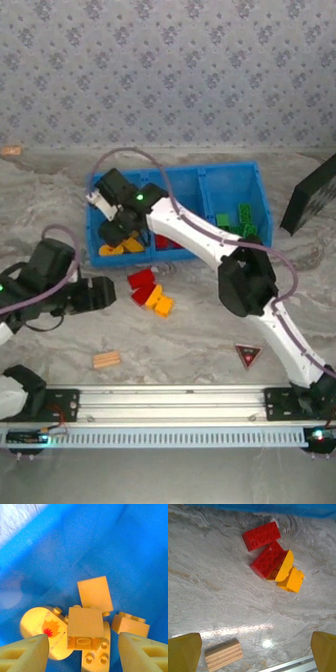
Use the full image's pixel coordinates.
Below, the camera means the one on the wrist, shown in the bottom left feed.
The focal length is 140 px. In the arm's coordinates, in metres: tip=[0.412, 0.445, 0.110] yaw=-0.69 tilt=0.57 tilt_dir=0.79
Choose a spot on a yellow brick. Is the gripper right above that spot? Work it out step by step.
Yellow brick: at (85, 628)
Where the gripper would land: (82, 633)
Error right in the image ≈ 0.003 m
Error up in the image ≈ 0.004 m
Image right, in the arm's axes = (cos(yaw), sin(yaw)) = (cos(-0.69), sin(-0.69)) = (0.771, -0.637)
Image up, in the arm's axes = (-sin(yaw), cos(yaw)) = (0.637, 0.771)
Move = error right × image right + error up × image up = 0.003 × (0.771, -0.637) + 0.004 × (0.637, 0.771) = (0.005, 0.001) m
Target = tip + move = (0.412, 0.445) + (0.005, 0.001) = (0.417, 0.446) m
Length of the move = √(0.005² + 0.001²) = 0.005 m
Lined up (within 0.02 m)? 0.005 < 0.02, so yes
